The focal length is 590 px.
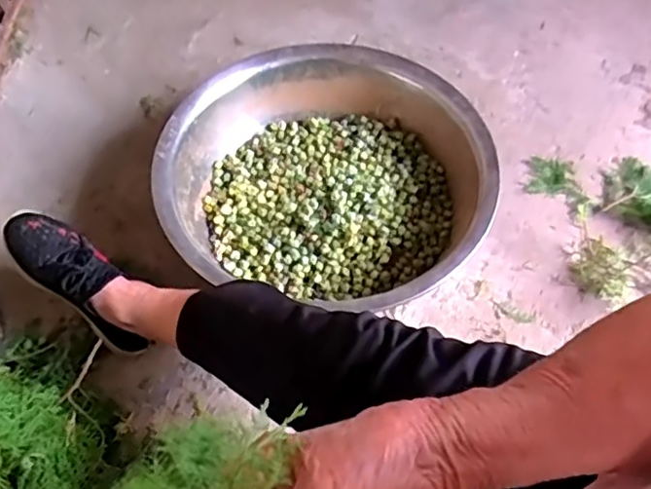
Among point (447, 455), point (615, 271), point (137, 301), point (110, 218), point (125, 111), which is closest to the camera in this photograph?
point (447, 455)

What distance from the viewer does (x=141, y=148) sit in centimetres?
99.2

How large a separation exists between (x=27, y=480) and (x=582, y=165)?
873 mm

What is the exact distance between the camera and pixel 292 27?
1113 mm

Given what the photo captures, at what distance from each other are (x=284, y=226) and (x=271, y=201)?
0.051 metres

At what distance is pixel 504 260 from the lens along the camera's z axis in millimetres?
872

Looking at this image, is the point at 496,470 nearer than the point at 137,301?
Yes

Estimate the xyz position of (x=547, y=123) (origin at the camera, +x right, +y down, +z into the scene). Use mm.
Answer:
(374, -204, 1002)

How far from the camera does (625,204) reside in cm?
90.7

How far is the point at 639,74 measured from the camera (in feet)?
3.535

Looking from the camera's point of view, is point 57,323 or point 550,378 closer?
point 550,378

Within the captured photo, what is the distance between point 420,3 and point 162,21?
50.4 centimetres

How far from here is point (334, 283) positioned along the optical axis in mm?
804

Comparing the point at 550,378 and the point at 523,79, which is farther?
the point at 523,79

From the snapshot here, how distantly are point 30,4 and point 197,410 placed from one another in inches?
33.53

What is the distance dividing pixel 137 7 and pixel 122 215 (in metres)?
0.484

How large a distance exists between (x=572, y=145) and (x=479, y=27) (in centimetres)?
31.6

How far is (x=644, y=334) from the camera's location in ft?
0.968

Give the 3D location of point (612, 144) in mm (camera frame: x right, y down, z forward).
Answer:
(475, -165, 982)

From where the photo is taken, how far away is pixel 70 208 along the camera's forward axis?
928 mm

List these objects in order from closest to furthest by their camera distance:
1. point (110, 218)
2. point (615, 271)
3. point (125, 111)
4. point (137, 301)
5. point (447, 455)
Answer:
point (447, 455)
point (137, 301)
point (615, 271)
point (110, 218)
point (125, 111)

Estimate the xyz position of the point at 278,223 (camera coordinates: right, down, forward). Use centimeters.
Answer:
(-6.6, -2.9, 83.5)

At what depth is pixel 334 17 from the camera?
3.675 ft
